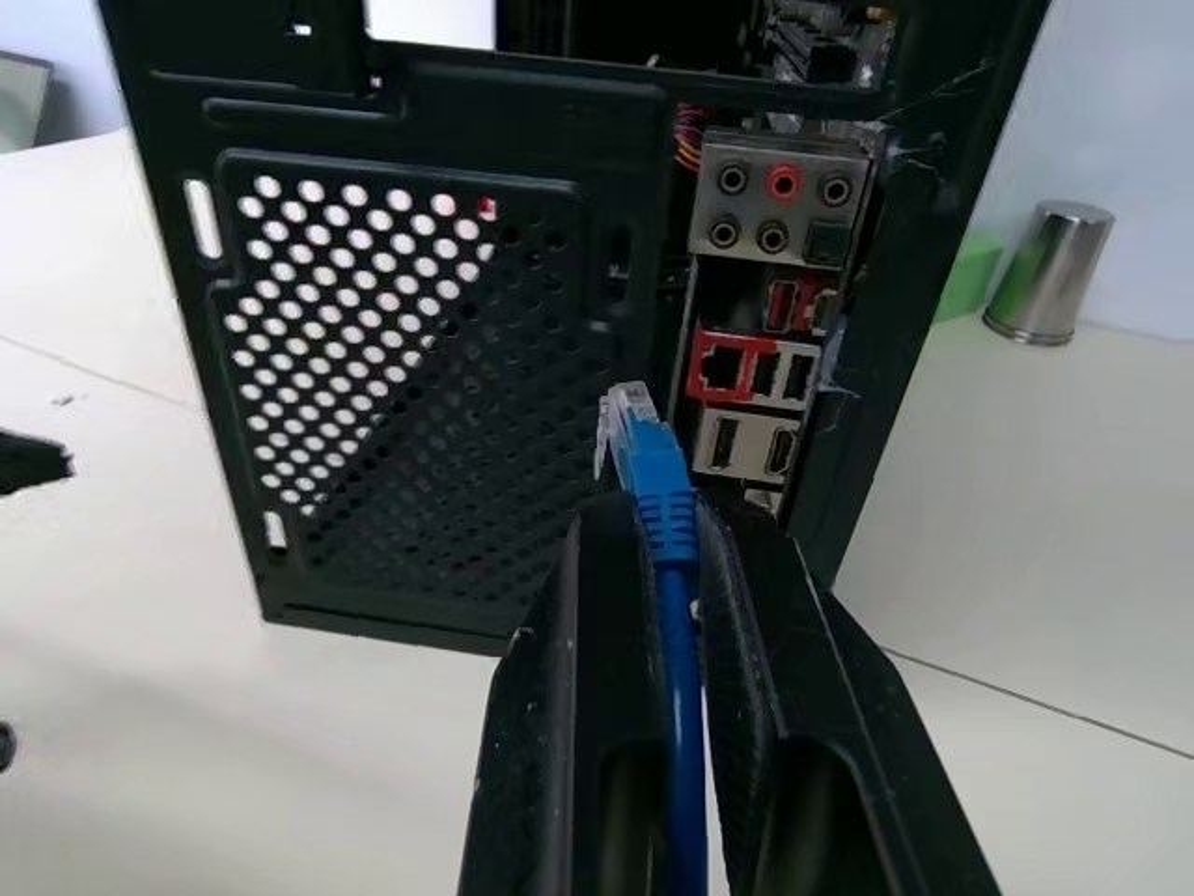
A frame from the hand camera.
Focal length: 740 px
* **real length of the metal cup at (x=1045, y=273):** 9 cm.
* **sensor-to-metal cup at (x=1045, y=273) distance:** 48 cm.
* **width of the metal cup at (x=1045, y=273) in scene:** 5 cm.
